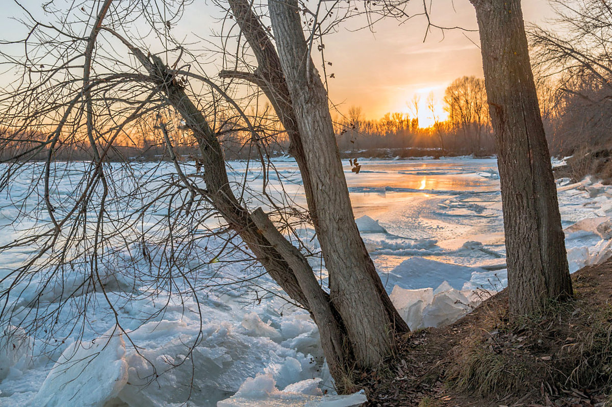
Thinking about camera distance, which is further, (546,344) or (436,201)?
(436,201)

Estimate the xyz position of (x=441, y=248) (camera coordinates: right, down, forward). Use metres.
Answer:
(3.30, 1.09, 10.23)

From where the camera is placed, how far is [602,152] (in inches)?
867

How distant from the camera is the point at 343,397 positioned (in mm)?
3625

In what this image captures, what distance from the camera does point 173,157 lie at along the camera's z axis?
3354mm

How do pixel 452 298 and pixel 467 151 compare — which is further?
pixel 467 151

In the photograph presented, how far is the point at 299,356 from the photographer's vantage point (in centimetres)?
582

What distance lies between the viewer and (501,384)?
3.12 metres

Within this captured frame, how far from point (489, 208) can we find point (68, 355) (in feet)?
47.8

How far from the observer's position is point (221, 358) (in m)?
5.61

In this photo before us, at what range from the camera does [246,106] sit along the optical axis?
4.34m

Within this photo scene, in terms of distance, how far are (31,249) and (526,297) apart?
11581 mm

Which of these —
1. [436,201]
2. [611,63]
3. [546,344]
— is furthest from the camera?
[436,201]

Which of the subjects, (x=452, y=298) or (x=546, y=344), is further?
(x=452, y=298)

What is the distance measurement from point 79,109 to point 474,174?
31.3 m

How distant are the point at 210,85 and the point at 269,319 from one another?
435 cm

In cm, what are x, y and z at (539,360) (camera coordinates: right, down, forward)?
(170, 115, 307)

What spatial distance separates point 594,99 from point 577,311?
69.6 ft

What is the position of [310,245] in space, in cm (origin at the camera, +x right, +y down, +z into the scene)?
(12, 104, 1044)

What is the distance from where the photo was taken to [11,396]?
4664mm

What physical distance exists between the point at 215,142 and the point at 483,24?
269 centimetres

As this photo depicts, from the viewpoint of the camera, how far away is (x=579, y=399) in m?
2.74

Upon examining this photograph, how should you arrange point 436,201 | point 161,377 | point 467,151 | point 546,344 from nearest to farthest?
1. point 546,344
2. point 161,377
3. point 436,201
4. point 467,151
